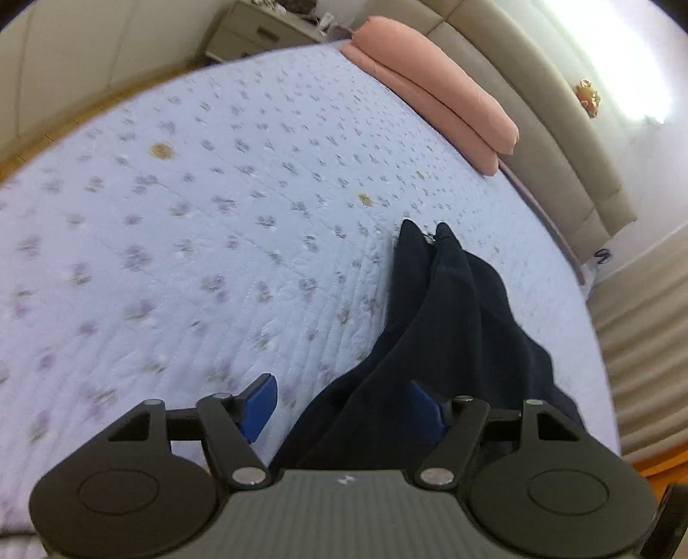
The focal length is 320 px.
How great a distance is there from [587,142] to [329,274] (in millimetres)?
1770

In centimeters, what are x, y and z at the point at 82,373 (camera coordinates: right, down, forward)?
(-12.1, 3.2, 11.0)

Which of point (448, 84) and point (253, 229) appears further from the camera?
point (448, 84)

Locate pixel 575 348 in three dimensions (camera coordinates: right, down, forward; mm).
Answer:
(661, 125, 736)

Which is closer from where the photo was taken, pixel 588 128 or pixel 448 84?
pixel 448 84

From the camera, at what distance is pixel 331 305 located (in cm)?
23.0

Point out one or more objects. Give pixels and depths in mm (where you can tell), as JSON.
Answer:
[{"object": "beige padded headboard", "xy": [550, 125], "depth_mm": 1154}, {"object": "bedside cabinet", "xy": [257, 32]}, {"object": "navy fabric", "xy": [447, 309]}]

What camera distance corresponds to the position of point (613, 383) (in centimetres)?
142.7

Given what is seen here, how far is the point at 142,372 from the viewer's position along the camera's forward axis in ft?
0.429

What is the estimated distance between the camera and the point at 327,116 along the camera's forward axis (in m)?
0.396

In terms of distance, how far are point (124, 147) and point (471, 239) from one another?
0.493 metres

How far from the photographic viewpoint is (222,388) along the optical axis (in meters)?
0.154

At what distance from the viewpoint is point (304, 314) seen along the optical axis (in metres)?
0.211

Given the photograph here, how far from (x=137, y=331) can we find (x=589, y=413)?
3.010ft

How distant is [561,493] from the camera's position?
1.86 inches

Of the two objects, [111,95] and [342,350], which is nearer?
[342,350]

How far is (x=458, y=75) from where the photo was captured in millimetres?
737

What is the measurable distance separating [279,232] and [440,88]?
32.45 inches
